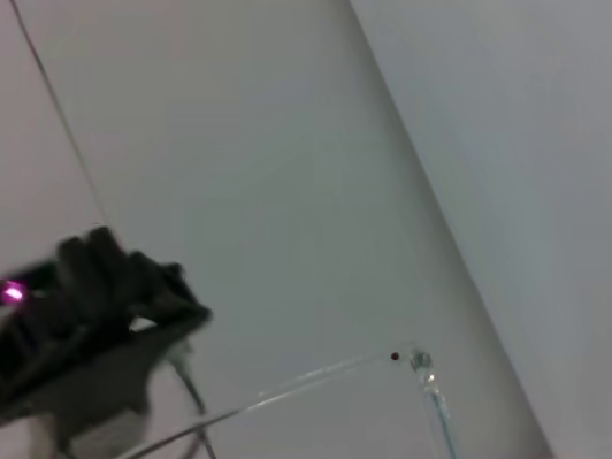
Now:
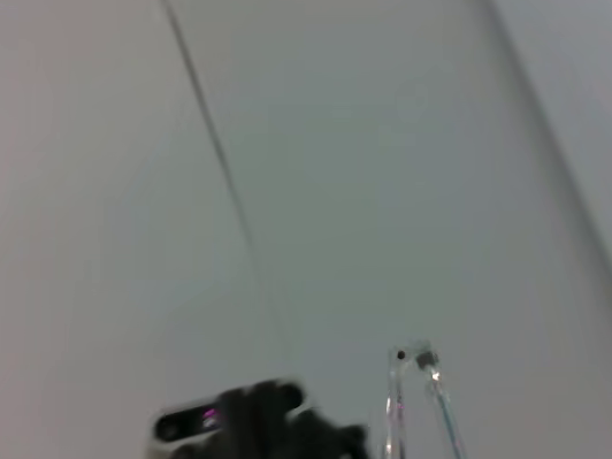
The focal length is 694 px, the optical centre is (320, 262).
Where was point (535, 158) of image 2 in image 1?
[354, 55]
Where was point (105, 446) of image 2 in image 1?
out of view
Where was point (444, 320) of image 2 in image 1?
[271, 211]
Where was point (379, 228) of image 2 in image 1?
[206, 121]
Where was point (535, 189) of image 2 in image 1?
[354, 85]
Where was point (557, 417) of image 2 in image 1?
[372, 294]
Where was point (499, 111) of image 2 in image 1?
[320, 7]
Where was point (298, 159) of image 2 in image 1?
[119, 48]
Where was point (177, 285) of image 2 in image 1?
out of view
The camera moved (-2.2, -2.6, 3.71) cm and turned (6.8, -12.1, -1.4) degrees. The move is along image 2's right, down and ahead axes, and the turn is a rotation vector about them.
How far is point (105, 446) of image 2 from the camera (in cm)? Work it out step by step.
Match in image 1: out of view, so can't triangulate
Depth ≈ 73.5 cm
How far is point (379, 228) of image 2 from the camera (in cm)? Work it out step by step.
Match in image 1: (206, 121)
Lens distortion: small
With the camera's turn undone = (206, 121) rotated by (-6.8, 12.1, 1.4) degrees = (357, 206)
Parallax in x = 357 - 379 = -22 px
Pixels from centre = 357 - 320 = 37 px
Depth = (focal length × move right - pixels from centre × move ahead) / parallax = (694 × (-2.2) - 37 × 3.71) / (-22) = (-1526.8 - 137.27) / (-22) = -1664.07 / (-22) = 75.6 cm
